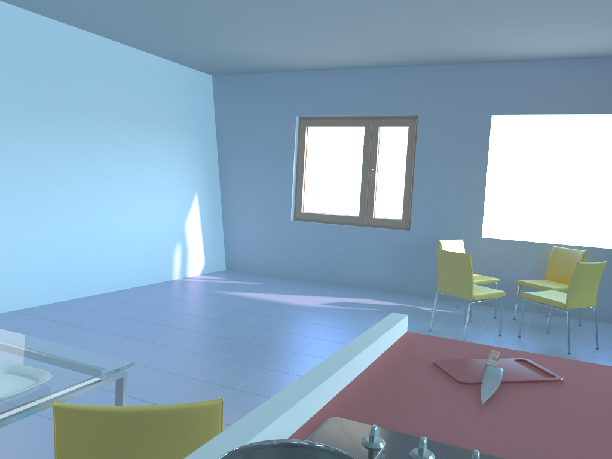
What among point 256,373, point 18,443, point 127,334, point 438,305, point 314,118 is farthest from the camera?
point 314,118

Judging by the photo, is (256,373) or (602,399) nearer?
(602,399)

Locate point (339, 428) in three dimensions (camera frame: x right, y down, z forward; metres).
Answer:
(0.06, 0.34, 0.91)

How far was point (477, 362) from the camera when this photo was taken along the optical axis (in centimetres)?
131

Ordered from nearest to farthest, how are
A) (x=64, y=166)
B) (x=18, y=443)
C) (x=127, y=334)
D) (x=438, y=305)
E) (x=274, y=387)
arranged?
(x=18, y=443) < (x=274, y=387) < (x=127, y=334) < (x=64, y=166) < (x=438, y=305)

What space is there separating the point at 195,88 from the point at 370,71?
7.10 ft

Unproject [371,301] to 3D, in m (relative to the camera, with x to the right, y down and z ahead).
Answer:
(0.68, 0.74, 5.47)

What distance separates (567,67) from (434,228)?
2.01 metres

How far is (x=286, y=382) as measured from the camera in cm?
312

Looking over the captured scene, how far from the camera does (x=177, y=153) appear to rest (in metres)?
6.14

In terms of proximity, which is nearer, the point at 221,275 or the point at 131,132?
the point at 131,132

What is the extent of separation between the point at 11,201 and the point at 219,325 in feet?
6.41

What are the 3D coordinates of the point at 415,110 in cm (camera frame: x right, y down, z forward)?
(119, -129, 575)

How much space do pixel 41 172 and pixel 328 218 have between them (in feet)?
10.2

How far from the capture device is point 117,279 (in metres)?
5.32

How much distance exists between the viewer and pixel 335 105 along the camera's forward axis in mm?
6141

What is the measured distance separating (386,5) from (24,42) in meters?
2.98

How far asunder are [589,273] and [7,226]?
4.58 m

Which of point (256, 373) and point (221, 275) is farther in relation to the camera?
point (221, 275)

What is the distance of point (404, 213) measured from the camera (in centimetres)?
592

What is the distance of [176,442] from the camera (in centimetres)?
114

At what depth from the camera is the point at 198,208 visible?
6.44m

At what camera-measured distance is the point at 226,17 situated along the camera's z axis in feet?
14.3
